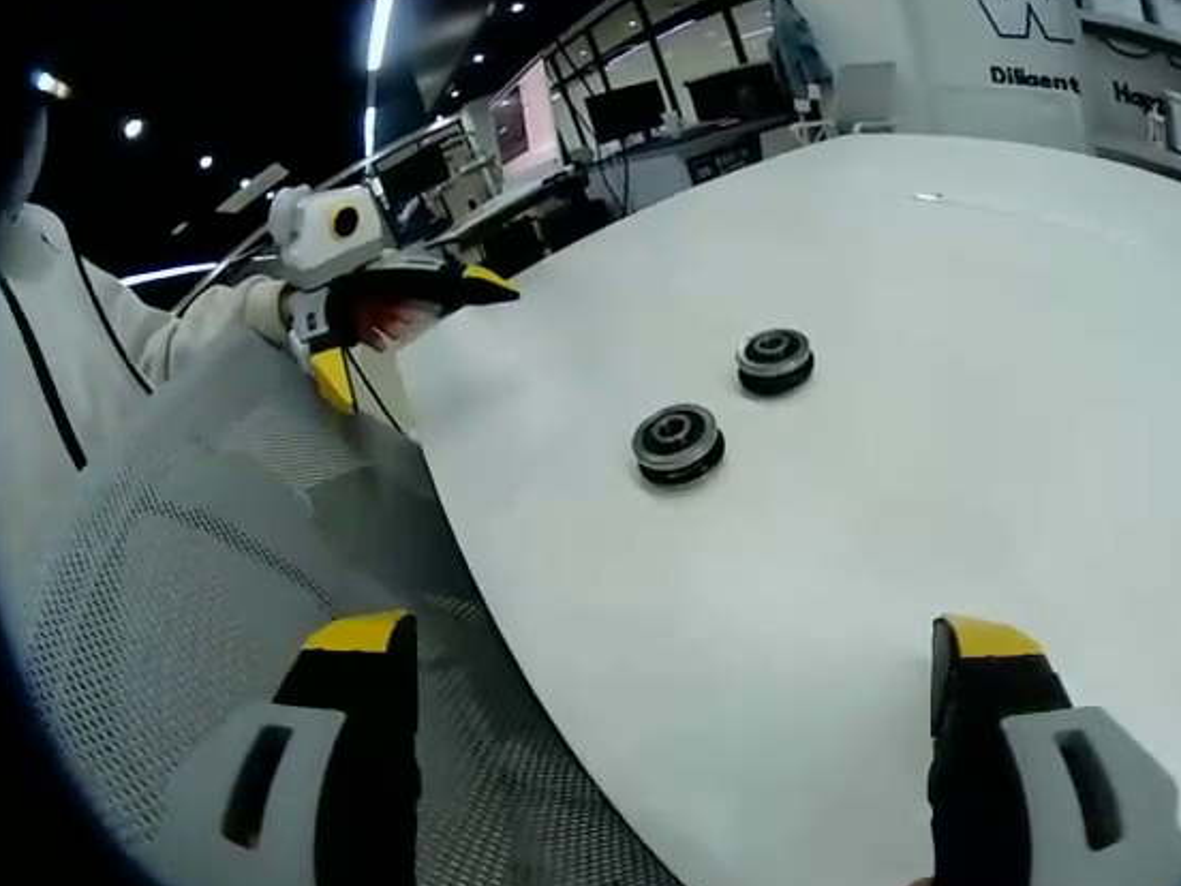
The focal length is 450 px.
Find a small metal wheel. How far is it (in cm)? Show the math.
Location: (679, 446)
Endpoints: (638, 462), (717, 427)
Apparent size = √((717 − 638)² + (462 − 427)²) = 86 px
Real size ≈ 4.0 cm
Distance = focal length × real size / apparent size = 450 × 4.0 / 86 = 20.9 cm
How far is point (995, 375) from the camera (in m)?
0.196
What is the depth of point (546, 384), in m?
0.341
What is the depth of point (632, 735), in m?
0.126
